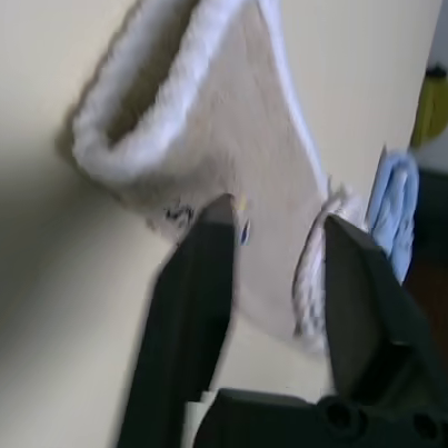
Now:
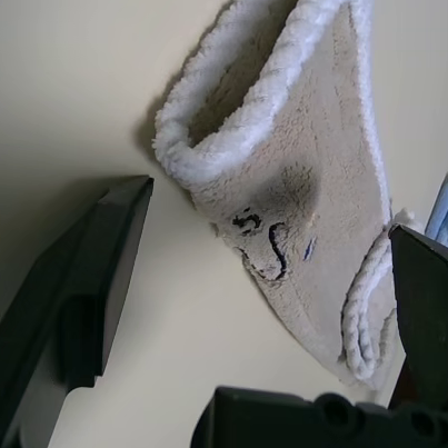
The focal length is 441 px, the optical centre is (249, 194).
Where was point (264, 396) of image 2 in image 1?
on the gripper
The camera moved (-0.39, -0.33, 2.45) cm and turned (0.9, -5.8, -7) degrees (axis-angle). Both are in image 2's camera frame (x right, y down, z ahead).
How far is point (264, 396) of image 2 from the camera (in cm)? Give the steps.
Same point in image 1: it moves with the camera, so can't triangulate
Depth by eye: about 6.2 cm
